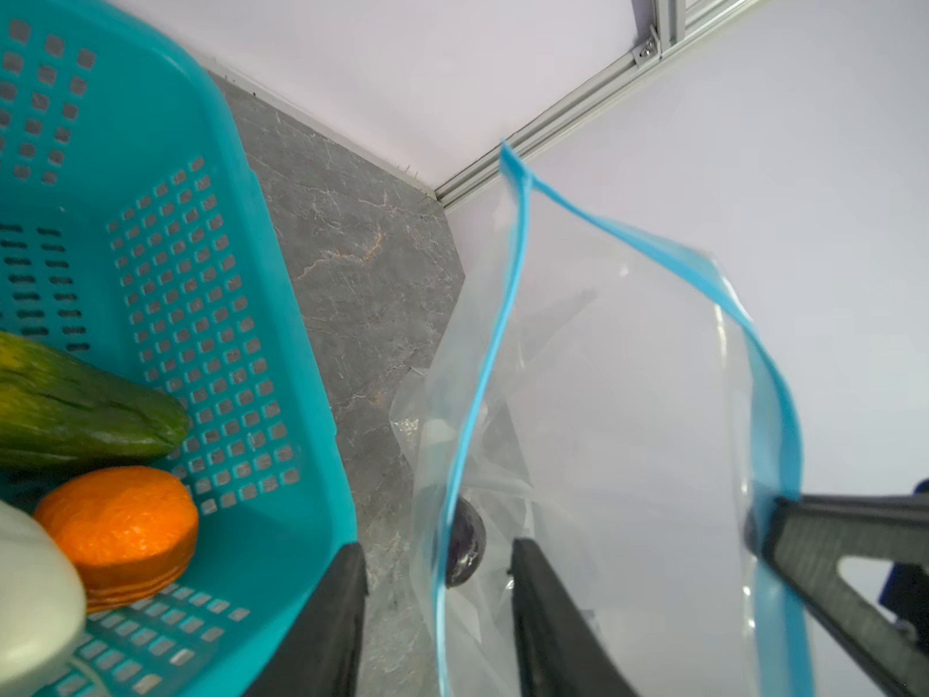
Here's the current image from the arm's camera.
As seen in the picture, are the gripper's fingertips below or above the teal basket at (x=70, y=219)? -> Below.
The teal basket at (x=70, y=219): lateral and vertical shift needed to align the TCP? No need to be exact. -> Left by 203 mm, up by 47 mm.
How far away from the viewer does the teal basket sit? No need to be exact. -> About 222 mm.
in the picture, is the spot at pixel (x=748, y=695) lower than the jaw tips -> Yes.
